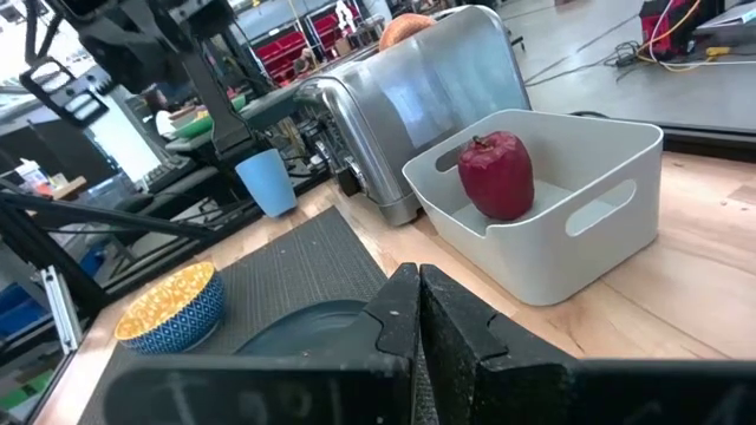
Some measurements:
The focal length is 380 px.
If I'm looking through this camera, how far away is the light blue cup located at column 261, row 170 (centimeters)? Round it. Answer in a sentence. The range from the camera to the light blue cup located at column 261, row 170 is 66 cm.
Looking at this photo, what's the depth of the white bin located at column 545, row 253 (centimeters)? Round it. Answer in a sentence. The z-distance from the camera to the white bin located at column 545, row 253 is 24 cm.
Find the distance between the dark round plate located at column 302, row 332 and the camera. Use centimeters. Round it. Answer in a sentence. Seen from the camera, the dark round plate located at column 302, row 332 lies at a depth of 34 cm.
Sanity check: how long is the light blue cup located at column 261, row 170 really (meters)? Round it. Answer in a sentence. Based on the photo, the length of the light blue cup located at column 261, row 170 is estimated at 0.11 m.
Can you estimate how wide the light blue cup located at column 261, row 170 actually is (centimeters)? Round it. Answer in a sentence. The light blue cup located at column 261, row 170 has a width of 7 cm.
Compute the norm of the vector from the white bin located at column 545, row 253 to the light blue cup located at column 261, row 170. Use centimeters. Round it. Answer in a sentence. The white bin located at column 545, row 253 and the light blue cup located at column 261, row 170 are 53 cm apart.
